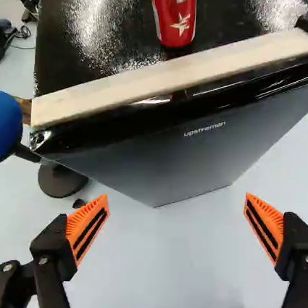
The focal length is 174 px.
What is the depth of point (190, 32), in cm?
24.8
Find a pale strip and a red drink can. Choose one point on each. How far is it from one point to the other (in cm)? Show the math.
Pale strip: pixel (182, 74), depth ≈ 24.2 cm
Red drink can: pixel (174, 15), depth ≈ 22.0 cm
Difference in the image plane ≈ 6.6 cm
Depth difference = 24.2 - 22.0 = 2.2 cm
Total distance = √(difference in the image plane² + depth difference²) = √(6.6² + 2.2²) = 7.0 cm
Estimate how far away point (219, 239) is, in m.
0.89
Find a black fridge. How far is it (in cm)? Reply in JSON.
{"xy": [160, 154], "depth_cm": 32.9}
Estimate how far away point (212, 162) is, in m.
0.47
